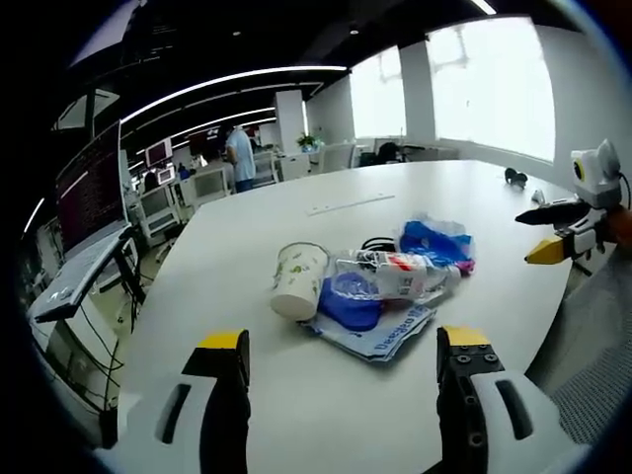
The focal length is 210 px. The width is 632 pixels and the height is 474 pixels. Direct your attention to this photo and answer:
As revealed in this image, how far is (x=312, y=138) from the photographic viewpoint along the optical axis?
129.79 inches

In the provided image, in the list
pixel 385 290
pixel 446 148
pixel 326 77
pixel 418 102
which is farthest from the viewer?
pixel 326 77

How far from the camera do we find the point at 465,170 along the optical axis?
1077mm

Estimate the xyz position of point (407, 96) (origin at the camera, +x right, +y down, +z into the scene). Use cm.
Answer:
(112.0, -232.3, 256.5)

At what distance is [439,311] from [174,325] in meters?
0.397

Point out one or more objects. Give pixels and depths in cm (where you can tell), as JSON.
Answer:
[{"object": "clear plastic bottle", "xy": [400, 276]}, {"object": "flat blue-and-white printed bag", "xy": [379, 334], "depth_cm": 21.5}, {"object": "large white worktop", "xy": [295, 211], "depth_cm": 62.0}, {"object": "blue packet", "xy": [434, 244], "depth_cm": 32.3}, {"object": "white paper cup", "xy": [295, 280], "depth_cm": 22.5}]

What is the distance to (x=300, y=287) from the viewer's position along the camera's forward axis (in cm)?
22.2

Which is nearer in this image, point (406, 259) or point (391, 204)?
point (406, 259)

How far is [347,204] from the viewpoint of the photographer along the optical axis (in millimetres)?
620

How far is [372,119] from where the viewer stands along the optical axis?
3608mm

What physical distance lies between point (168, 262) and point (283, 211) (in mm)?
384

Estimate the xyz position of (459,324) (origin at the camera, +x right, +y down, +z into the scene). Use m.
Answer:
(0.153, 0.100, 0.213)

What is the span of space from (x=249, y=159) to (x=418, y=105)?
253.7 centimetres

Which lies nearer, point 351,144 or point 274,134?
point 351,144

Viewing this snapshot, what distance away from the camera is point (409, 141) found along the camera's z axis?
2.945 meters

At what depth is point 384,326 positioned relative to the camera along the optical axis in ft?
0.744

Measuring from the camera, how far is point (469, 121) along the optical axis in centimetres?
189.6

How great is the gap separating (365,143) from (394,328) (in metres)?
4.314
